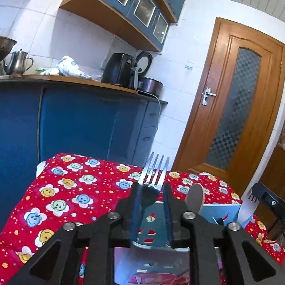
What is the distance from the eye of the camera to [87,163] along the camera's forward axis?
380 millimetres

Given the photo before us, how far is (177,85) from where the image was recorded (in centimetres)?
140.1

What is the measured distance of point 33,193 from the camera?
0.687ft

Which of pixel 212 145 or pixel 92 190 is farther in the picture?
pixel 212 145

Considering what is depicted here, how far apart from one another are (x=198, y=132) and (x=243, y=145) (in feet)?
1.607

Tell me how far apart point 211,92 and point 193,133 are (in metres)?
0.448

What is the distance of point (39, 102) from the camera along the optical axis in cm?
40.0

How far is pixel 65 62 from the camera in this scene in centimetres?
53.3

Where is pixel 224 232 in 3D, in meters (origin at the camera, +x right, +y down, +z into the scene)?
(0.045, 0.049, 0.060)

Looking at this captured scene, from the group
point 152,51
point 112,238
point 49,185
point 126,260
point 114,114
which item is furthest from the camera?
point 152,51

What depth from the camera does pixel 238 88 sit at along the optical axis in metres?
1.120

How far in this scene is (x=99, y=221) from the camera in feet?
0.238

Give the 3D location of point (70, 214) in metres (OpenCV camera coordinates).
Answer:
(-0.124, 0.120, 0.207)

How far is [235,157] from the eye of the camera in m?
1.251

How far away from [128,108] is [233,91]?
1.011 meters

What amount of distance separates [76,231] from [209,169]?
1.509 metres

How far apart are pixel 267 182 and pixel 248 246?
4.677ft

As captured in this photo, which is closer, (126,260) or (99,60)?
(126,260)

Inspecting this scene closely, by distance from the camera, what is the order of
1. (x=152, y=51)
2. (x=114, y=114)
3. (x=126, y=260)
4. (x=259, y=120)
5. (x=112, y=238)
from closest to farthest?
1. (x=112, y=238)
2. (x=126, y=260)
3. (x=114, y=114)
4. (x=259, y=120)
5. (x=152, y=51)

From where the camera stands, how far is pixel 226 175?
1.314 m

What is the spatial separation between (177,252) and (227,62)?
61.29 inches

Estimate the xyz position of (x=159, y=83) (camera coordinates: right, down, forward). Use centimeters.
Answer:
(15.1, -55.7, 129.5)

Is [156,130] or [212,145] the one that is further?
[156,130]
